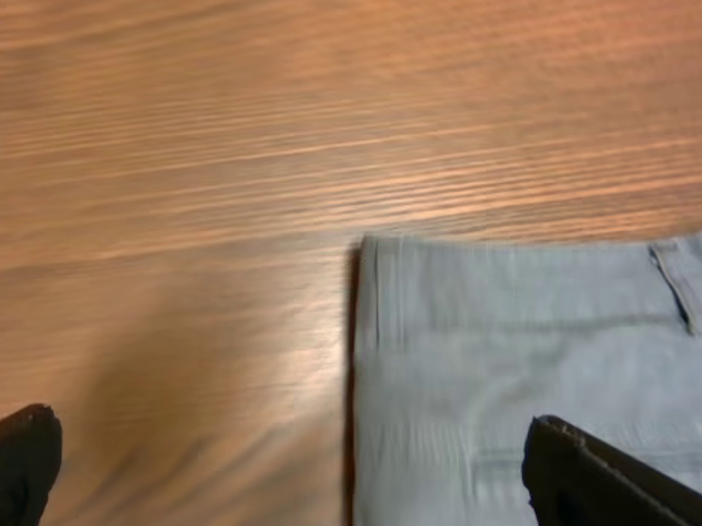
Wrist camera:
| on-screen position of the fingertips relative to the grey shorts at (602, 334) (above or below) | Below |
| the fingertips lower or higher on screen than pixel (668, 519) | Higher |
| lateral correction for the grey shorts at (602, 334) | Right |
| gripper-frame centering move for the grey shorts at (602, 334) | Right: 0.15 metres, down: 0.06 metres |
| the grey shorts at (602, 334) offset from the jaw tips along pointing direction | 0.13 metres |
